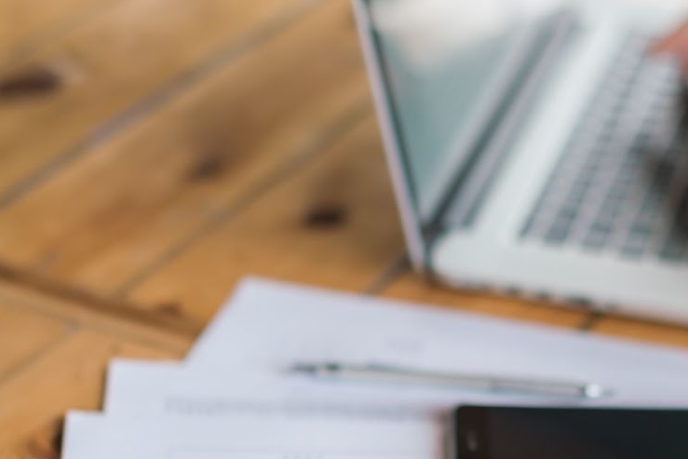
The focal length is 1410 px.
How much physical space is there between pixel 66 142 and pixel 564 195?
381mm

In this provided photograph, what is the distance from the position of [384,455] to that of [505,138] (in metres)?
0.34

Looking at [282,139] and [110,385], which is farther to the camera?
[282,139]

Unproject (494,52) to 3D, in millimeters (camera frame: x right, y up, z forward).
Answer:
(116, 135, 1086)

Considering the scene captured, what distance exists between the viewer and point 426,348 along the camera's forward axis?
0.89m

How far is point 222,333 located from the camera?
899 mm

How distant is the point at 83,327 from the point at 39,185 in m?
0.17

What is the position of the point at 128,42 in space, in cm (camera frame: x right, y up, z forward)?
(-18, 16, 122)

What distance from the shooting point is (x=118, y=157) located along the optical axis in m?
1.08

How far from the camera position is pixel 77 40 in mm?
1214

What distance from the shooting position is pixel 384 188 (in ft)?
3.45

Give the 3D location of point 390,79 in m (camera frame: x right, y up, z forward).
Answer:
(0.03, 0.09, 0.90)

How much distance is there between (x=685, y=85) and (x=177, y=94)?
41 centimetres

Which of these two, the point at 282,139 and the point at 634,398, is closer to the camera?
the point at 634,398

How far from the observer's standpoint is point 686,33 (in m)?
1.08

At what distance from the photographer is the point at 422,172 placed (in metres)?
0.94

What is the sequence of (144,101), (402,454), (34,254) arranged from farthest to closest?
1. (144,101)
2. (34,254)
3. (402,454)

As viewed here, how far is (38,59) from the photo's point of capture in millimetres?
1187

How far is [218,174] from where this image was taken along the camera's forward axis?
1.06 meters

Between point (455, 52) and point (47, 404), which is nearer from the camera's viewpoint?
point (47, 404)

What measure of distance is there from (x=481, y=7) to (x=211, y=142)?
230mm

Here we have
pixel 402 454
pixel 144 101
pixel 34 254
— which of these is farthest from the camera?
pixel 144 101

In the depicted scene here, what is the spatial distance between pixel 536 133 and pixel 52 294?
38 cm
